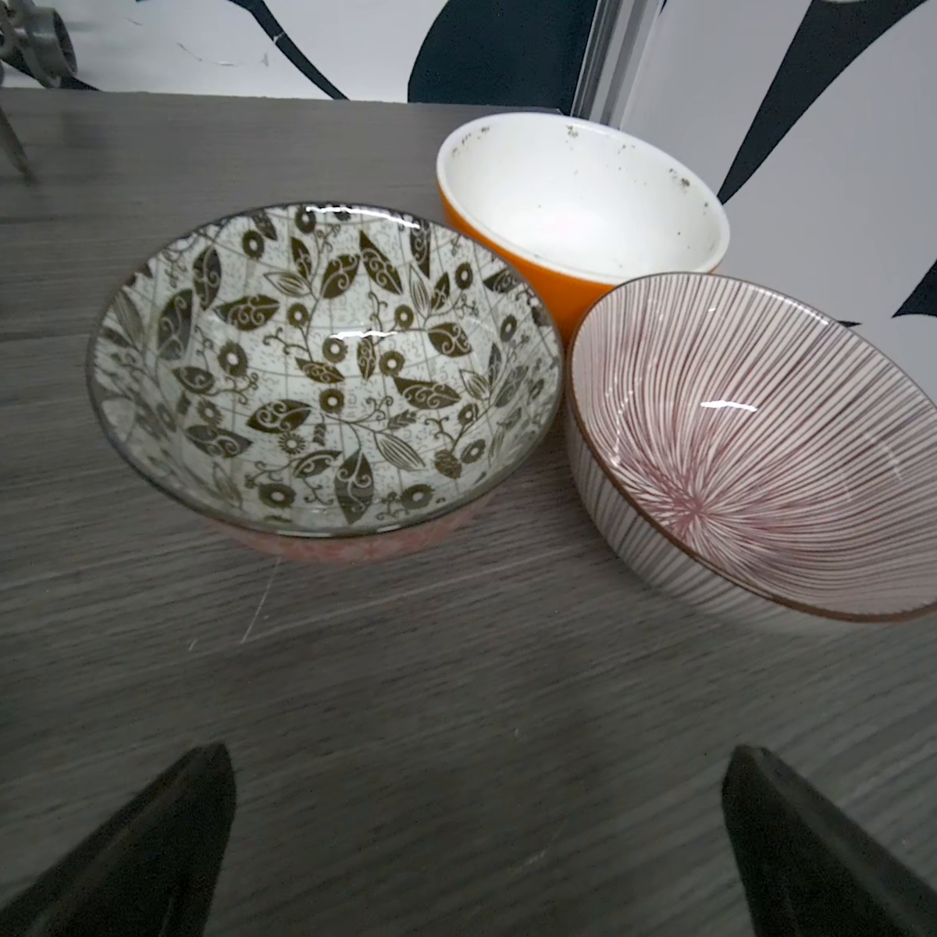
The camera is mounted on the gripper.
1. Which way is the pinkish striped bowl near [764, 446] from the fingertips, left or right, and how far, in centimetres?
9.5cm to the right
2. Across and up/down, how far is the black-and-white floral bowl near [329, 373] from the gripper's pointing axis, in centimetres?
5.9cm to the left, 3.4cm up
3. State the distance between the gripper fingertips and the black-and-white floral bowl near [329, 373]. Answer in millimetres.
Approx. 136mm
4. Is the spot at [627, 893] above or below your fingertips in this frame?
Below
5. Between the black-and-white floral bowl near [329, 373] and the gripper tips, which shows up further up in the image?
The black-and-white floral bowl near [329, 373]
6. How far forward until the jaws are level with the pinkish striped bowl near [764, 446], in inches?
Approx. 4.2in
